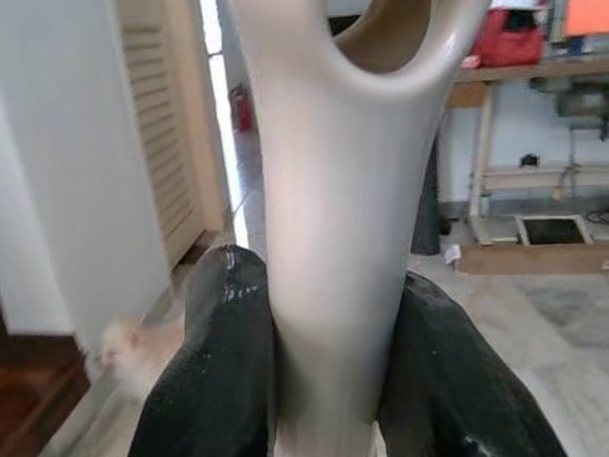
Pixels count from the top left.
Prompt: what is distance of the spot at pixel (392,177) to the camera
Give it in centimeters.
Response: 6 cm

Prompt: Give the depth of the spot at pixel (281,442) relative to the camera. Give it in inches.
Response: 4 in

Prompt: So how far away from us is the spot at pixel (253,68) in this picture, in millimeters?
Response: 63 mm

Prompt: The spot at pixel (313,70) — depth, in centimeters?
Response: 6 cm

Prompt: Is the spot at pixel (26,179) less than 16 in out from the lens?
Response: no

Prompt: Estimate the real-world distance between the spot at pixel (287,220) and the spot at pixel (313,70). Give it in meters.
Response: 0.02 m

